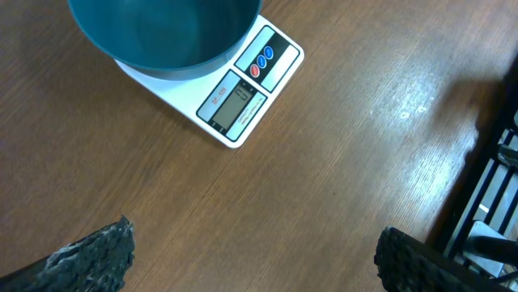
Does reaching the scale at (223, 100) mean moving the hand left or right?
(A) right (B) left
B
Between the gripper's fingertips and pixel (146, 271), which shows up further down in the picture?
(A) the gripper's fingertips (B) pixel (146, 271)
B
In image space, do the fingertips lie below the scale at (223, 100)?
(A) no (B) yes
B
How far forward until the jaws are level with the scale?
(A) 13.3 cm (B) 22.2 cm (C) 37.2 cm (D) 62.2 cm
B
